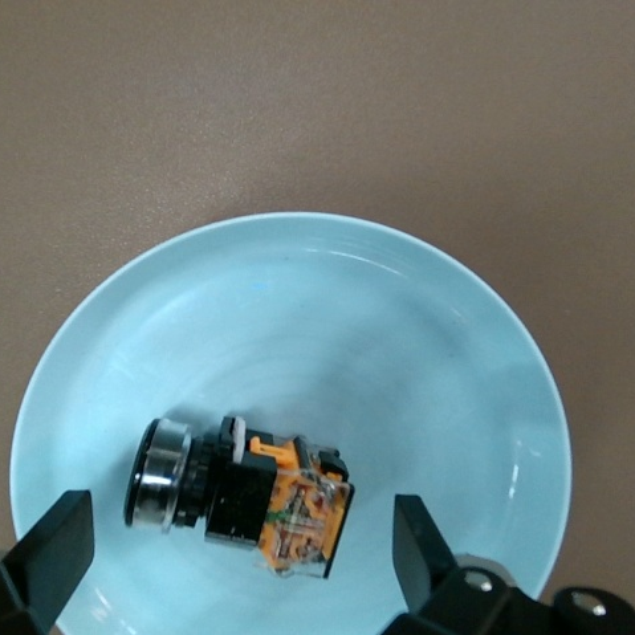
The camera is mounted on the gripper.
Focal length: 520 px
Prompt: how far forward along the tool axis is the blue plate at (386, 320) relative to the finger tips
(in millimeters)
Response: ~22 mm.

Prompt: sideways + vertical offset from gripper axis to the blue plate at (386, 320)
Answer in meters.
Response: Right by 0.048 m; up by 0.058 m.

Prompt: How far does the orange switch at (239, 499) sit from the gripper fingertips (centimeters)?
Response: ~1.0 cm.

